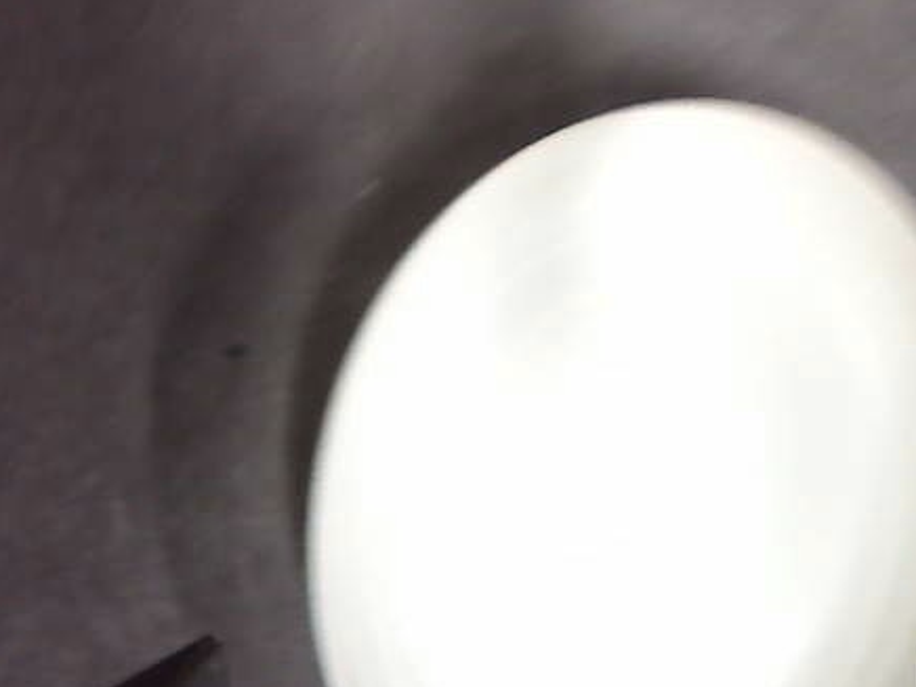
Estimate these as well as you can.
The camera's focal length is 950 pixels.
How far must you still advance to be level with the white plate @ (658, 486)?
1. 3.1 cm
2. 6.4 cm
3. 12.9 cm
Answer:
3. 12.9 cm
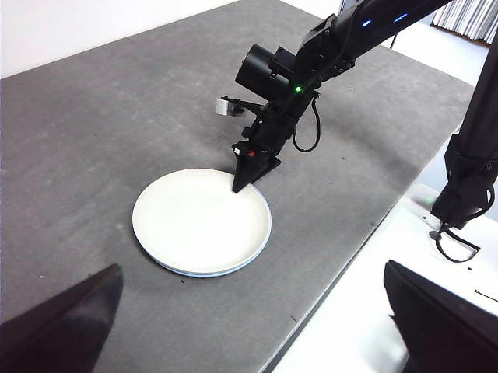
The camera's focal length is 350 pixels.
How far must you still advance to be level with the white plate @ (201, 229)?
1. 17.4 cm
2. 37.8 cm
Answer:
2. 37.8 cm
